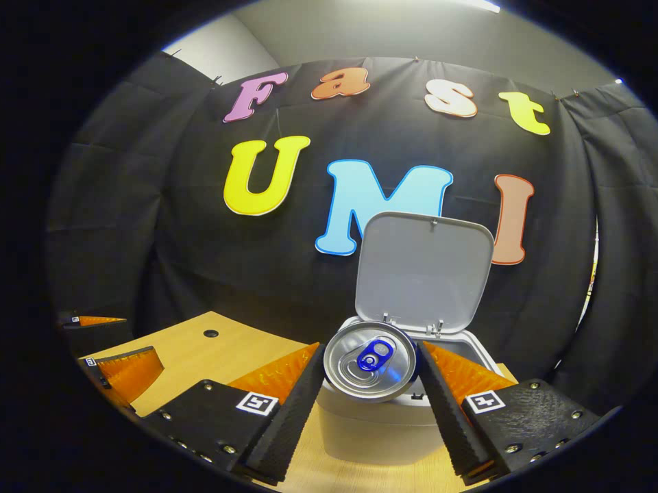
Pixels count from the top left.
how much behind the surface at [466, 242] is the surface at [334, 298] Around 34.0 centimeters.
depth from camera for the surface at [340, 103] Around 57.7 centimeters.
The surface at [333, 316] is how far from the camera? Around 59.7 centimeters.
How far is the surface at [371, 163] from me, looking through this camera? Around 54.2 centimeters.
